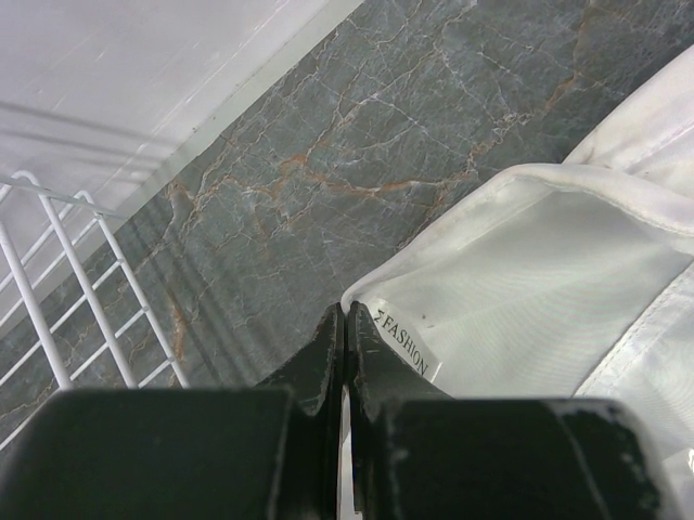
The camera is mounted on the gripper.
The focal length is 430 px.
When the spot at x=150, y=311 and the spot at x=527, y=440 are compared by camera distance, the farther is the spot at x=150, y=311.
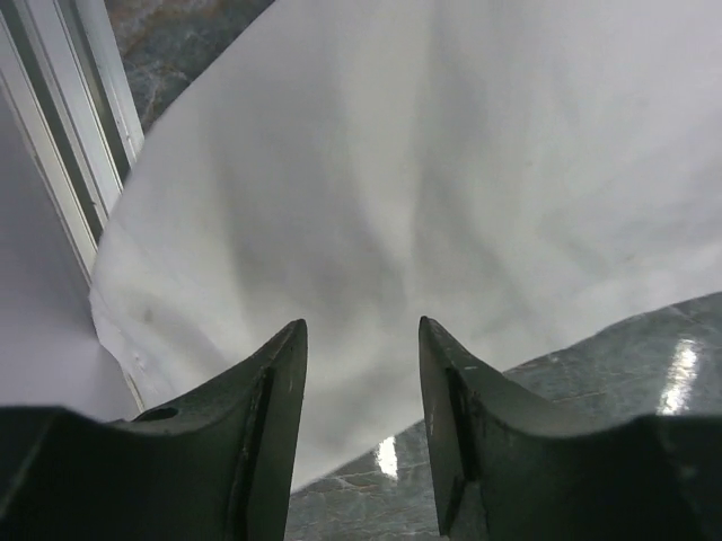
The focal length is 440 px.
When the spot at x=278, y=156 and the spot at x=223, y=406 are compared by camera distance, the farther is the spot at x=278, y=156.
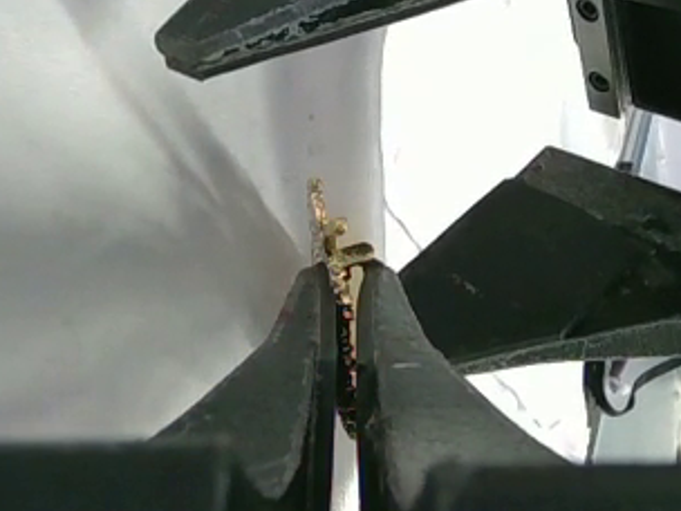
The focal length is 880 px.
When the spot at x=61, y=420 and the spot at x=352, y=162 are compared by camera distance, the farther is the spot at x=352, y=162.
